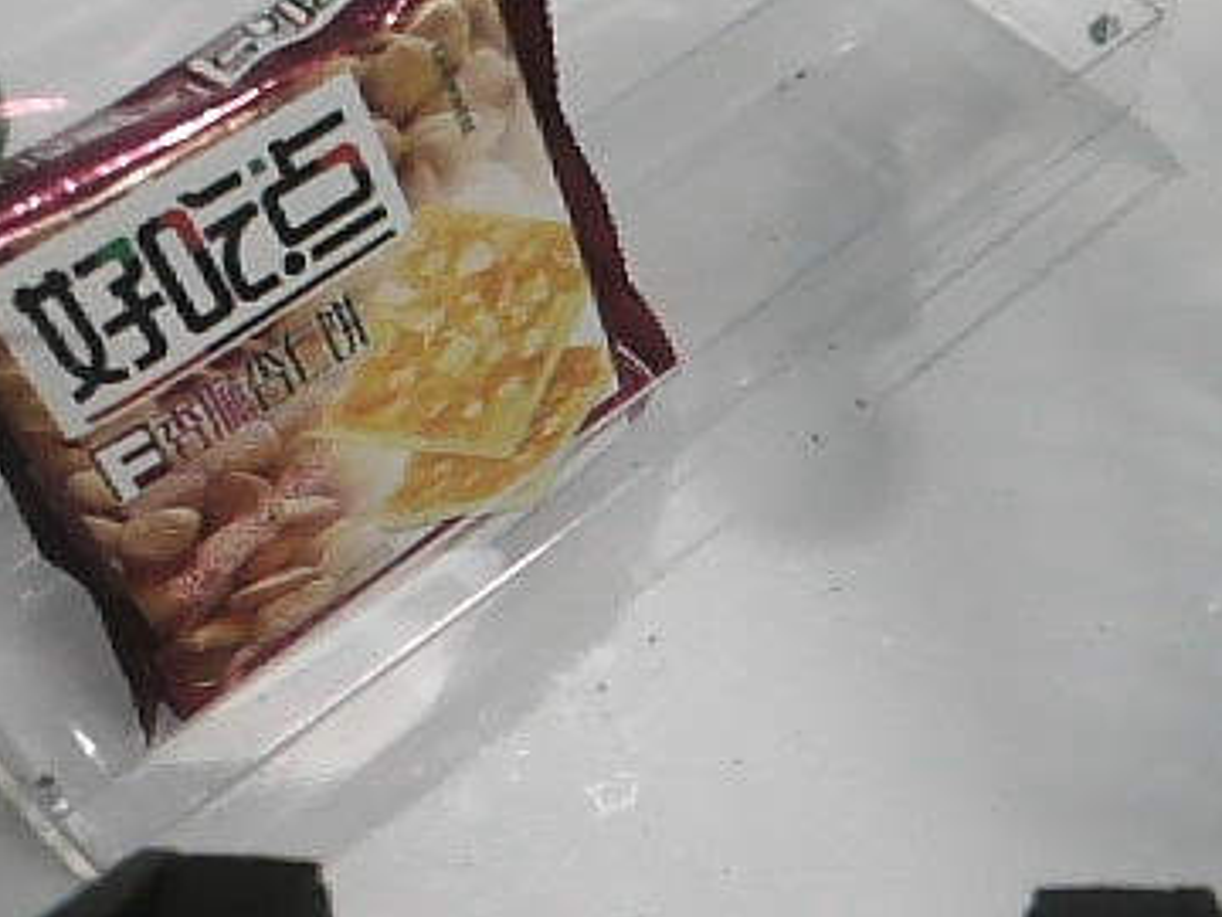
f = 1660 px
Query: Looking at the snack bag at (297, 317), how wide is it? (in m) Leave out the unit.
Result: 0.13
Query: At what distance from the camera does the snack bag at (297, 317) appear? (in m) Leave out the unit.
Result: 0.32
